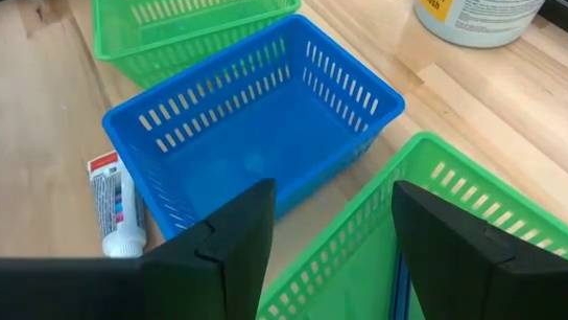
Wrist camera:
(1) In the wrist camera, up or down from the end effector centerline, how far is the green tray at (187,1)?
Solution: Jog 2.4 inches up.
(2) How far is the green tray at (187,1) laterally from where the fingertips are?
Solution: Roughly 5.1 inches to the left.
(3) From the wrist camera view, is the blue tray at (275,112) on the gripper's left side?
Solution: Yes.
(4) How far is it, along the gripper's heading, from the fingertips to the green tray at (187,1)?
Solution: 10.1 inches along the approach axis.
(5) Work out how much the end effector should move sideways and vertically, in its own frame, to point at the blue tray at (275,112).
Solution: Go 1.5 inches to the left and 0.9 inches down.
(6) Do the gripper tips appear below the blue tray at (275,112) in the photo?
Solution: Yes.
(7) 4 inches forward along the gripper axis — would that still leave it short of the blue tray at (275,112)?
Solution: Yes.
